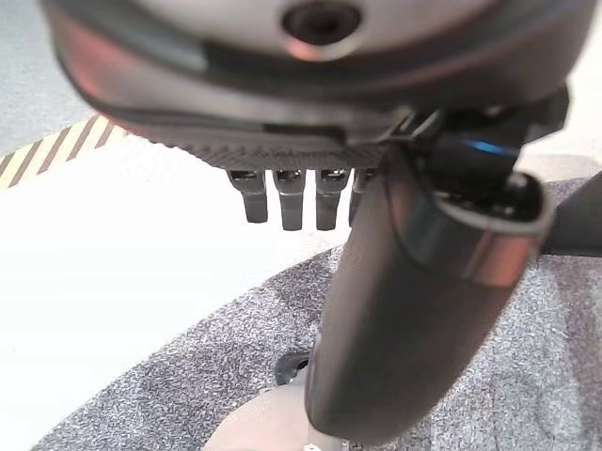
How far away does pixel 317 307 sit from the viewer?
1.582 feet

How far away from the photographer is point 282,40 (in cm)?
4.6

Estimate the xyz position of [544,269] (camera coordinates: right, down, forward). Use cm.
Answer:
(42.5, 6.0, 52.7)

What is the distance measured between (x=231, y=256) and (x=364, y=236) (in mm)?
461

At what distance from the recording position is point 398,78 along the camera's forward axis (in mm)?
50

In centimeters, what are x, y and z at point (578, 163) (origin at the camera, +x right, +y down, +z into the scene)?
(53.6, -14.8, 57.6)

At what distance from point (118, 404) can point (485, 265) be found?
1.916 feet

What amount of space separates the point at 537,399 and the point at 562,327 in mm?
134

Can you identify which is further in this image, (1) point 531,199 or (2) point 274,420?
(2) point 274,420

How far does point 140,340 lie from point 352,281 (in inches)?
20.73

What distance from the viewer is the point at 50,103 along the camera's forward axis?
600 mm

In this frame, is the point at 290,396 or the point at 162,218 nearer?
the point at 290,396

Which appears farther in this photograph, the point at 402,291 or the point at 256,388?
the point at 256,388

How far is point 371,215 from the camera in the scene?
0.228 ft

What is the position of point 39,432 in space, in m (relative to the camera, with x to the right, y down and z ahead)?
(-0.427, 0.304, 0.429)

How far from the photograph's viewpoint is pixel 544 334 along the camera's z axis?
49.6cm

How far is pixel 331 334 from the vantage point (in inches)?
3.44

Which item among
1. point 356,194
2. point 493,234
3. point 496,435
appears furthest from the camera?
point 496,435

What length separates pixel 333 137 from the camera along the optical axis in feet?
0.21

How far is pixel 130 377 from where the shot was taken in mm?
462

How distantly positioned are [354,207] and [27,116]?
79.3 centimetres

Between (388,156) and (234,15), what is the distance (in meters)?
0.04

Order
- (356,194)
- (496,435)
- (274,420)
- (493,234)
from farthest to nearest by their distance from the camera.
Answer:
(496,435) → (274,420) → (356,194) → (493,234)
